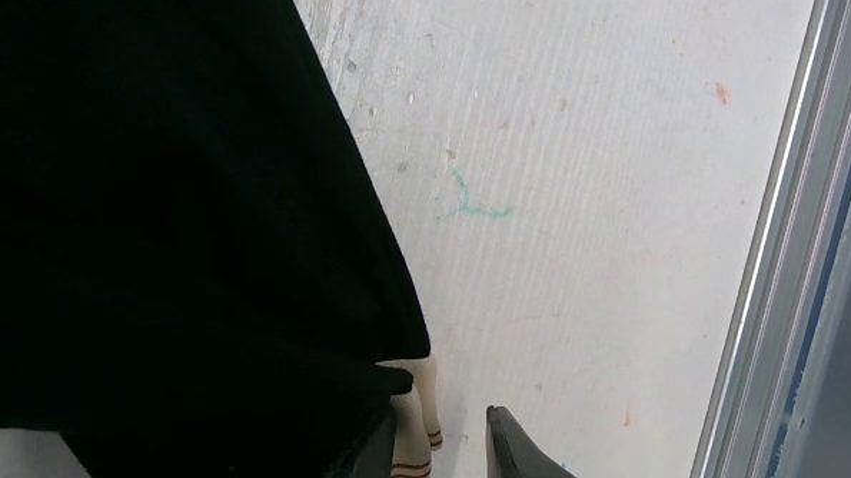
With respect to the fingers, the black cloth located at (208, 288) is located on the left.
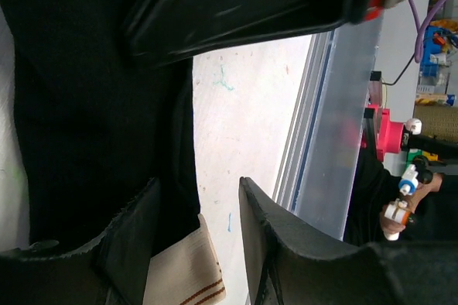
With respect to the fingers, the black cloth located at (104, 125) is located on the left.
